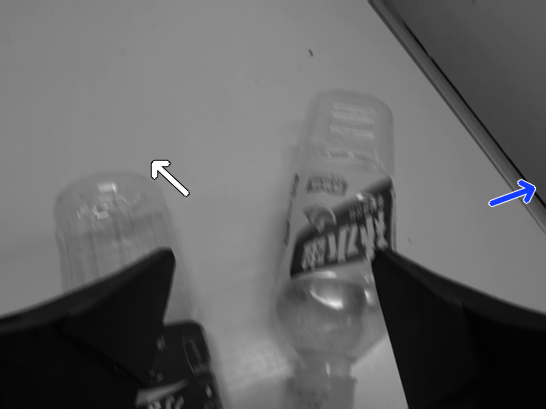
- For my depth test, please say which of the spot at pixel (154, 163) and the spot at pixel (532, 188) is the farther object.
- The spot at pixel (532, 188)
